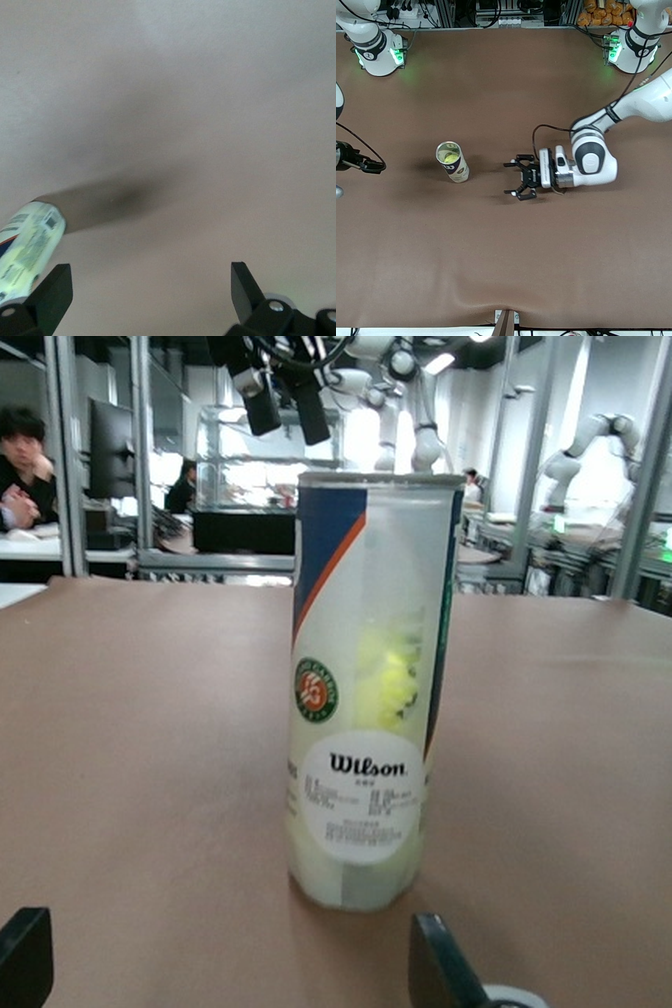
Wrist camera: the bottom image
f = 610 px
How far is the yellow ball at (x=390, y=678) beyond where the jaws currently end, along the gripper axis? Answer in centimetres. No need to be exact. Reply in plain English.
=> Depth-wise, along the approach, the yellow ball at (x=390, y=678) lies in front of the fingers by 11 cm.
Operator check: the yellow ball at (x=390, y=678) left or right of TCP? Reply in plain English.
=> From the hand's current position, the yellow ball at (x=390, y=678) is to the right.
